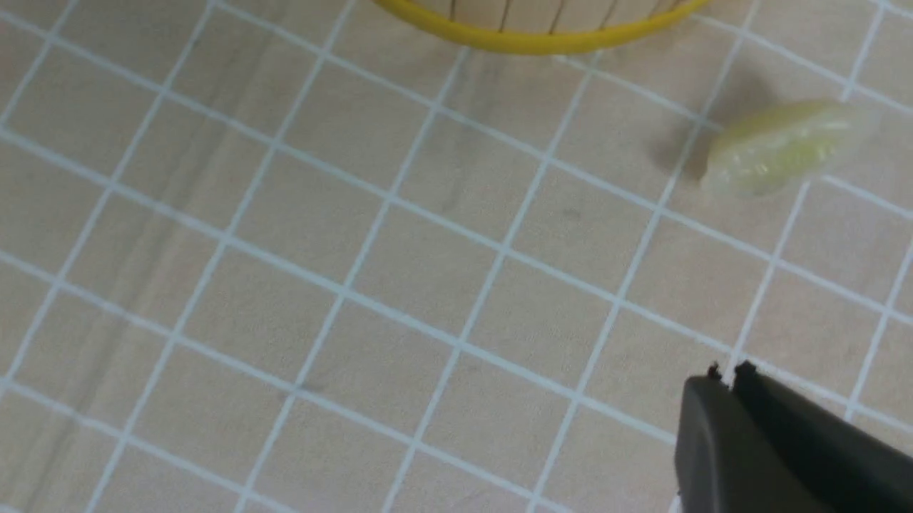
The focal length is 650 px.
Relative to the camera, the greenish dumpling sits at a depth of 0.244 m.
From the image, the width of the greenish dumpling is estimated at 0.031 m.
